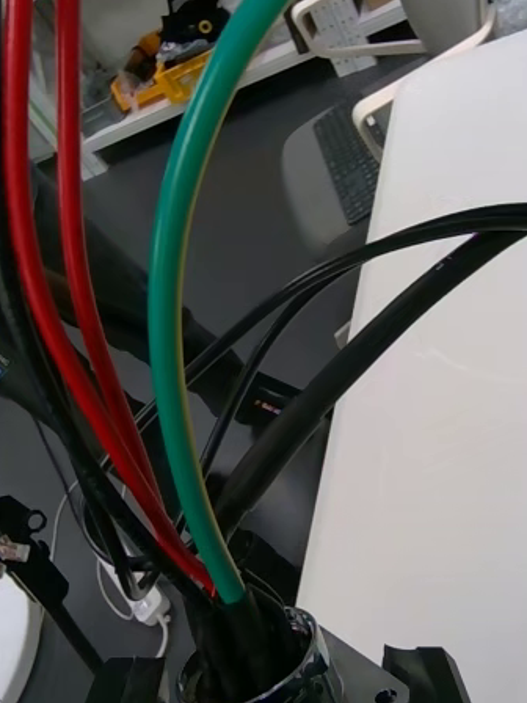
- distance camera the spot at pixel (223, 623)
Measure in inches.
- around 3.6 inches
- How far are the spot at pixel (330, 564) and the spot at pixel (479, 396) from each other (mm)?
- around 176 millimeters
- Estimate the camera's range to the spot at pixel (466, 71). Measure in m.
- around 0.795 meters
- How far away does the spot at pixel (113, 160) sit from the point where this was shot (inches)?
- around 133.1 inches
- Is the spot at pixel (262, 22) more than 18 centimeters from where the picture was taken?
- no
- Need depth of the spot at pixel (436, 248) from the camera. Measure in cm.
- around 61.2 centimeters
